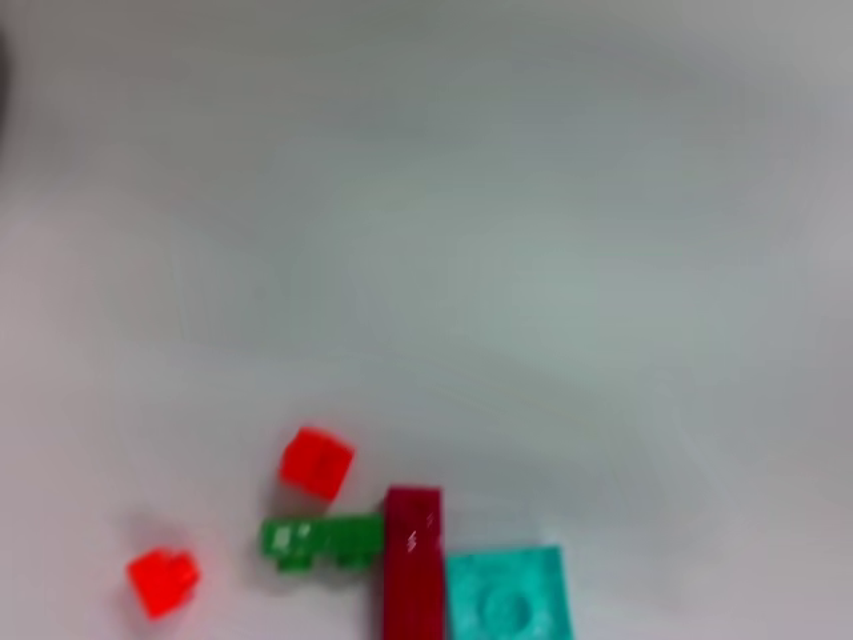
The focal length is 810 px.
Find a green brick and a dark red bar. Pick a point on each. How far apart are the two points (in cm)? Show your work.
Green brick: at (351, 540), depth ≈ 20.9 cm
Dark red bar: at (413, 610), depth ≈ 21.0 cm
Difference in the image plane ≈ 2.4 cm
Depth difference = 21.0 − 20.9 = 0.1 cm
Total distance = √(difference in the image plane² + depth difference²) = √(2.4² + 0.1²) = 2.4 cm
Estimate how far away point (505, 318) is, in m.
0.244
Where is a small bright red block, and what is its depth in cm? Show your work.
Pixel: (315, 460)
Edge pixels: (286, 449), (346, 475)
Size in the image = √((346 − 286)² + (475 − 449)²) = 65 px
Physical size ≈ 1.8 cm
Depth = focal length × physical size ÷ size in the image = 810 × 1.8 ÷ 65 = 22.4 cm
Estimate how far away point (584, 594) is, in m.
0.225
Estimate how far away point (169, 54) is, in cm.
25.9
